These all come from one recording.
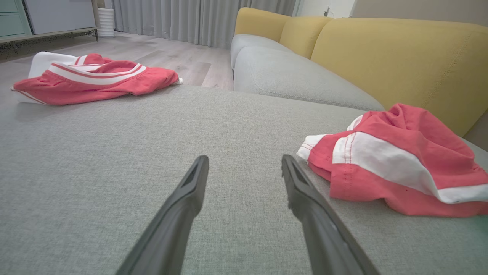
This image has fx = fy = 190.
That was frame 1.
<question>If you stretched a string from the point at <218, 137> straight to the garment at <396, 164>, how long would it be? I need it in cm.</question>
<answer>about 20.6 cm</answer>
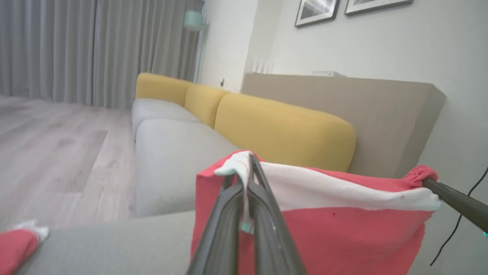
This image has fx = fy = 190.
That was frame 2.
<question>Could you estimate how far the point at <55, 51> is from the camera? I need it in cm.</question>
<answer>about 247.3 cm</answer>
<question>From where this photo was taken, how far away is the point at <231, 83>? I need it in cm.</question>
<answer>about 214.2 cm</answer>
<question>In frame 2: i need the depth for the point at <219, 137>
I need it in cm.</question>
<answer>about 127.7 cm</answer>
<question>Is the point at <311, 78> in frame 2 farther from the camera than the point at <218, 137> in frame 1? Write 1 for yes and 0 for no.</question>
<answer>1</answer>
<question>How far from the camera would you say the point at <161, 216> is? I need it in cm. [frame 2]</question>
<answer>about 44.0 cm</answer>
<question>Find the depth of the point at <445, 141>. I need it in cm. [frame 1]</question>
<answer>about 23.8 cm</answer>
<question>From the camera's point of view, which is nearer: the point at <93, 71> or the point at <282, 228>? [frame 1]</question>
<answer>the point at <282, 228></answer>
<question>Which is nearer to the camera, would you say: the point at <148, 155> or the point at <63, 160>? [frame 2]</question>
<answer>the point at <148, 155></answer>
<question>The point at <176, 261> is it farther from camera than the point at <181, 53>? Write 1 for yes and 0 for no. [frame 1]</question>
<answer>0</answer>
